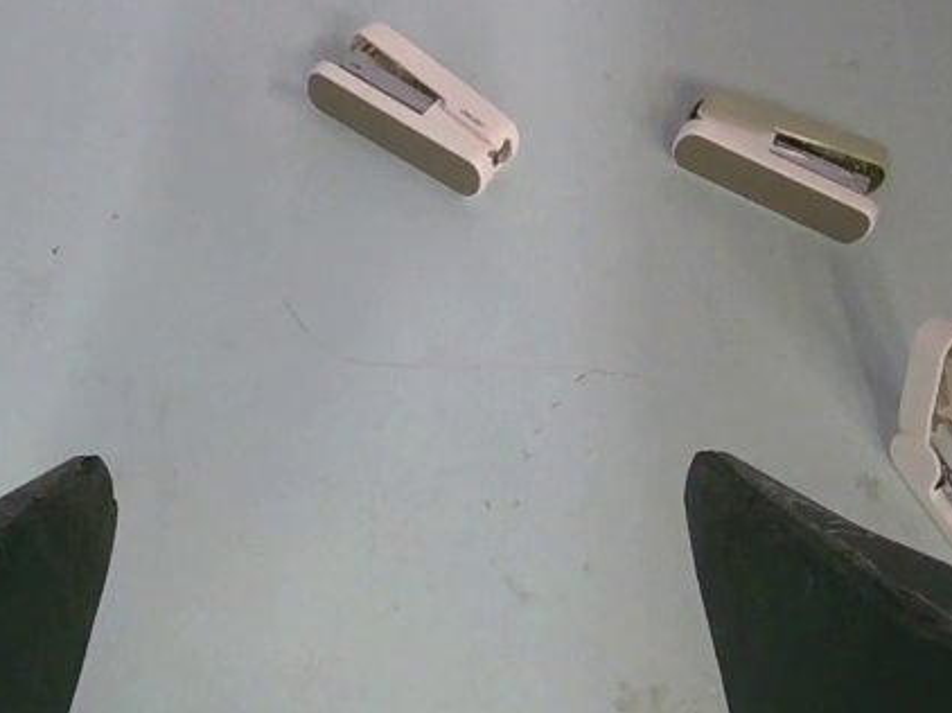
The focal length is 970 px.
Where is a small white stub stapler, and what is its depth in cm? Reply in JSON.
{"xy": [384, 93], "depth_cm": 47.2}
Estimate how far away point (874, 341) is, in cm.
46.6
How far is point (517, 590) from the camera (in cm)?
39.5
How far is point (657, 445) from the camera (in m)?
0.431
